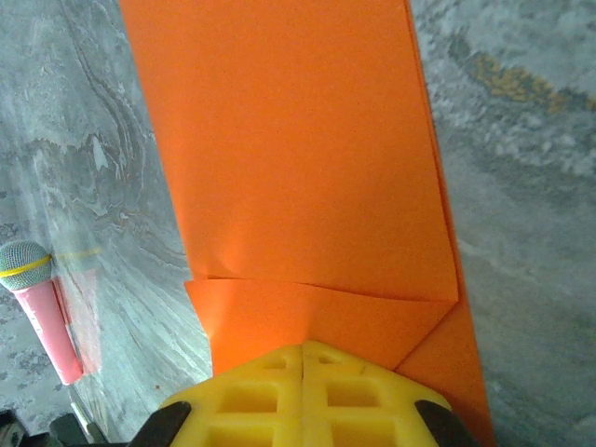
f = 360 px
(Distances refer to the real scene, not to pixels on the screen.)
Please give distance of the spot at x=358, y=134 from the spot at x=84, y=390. About 56.8 centimetres.
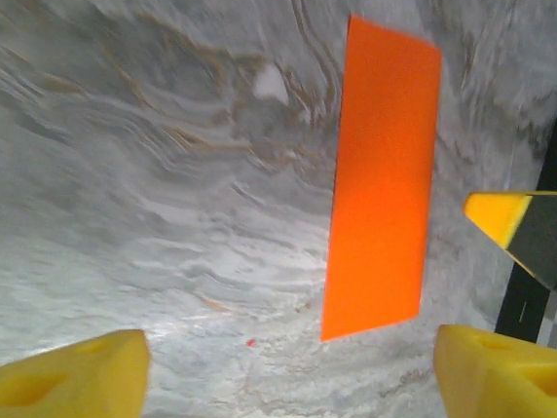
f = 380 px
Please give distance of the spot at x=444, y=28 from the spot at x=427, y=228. About 15.0 centimetres.
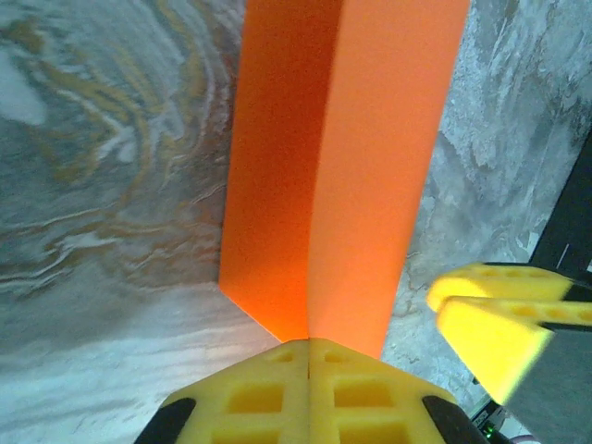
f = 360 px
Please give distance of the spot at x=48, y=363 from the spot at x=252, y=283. About 5.1 centimetres.
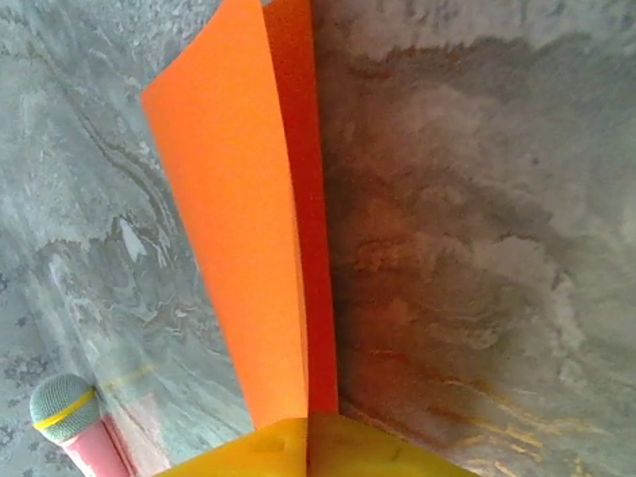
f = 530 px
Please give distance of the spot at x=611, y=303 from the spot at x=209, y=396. About 16.8 centimetres.
